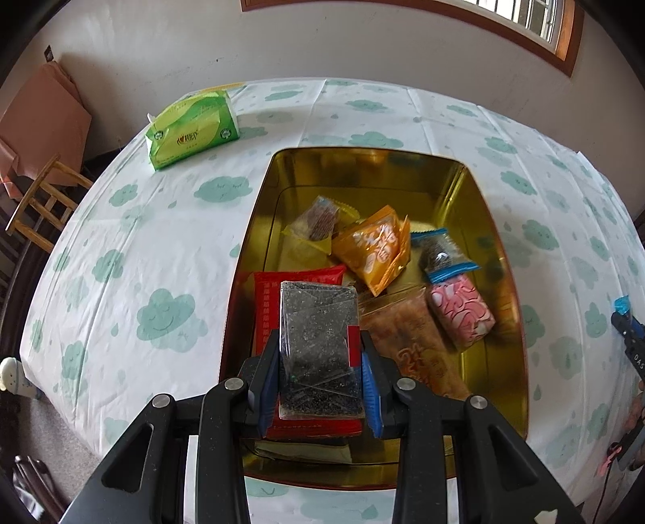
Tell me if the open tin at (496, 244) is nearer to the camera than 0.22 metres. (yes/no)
yes
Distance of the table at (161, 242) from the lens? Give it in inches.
8.6
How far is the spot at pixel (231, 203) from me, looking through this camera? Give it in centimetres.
23.4
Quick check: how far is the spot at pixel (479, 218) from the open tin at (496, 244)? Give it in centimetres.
3.2
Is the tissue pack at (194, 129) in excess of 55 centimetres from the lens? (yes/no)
no
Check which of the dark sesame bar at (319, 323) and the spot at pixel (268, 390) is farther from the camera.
dark sesame bar at (319, 323)
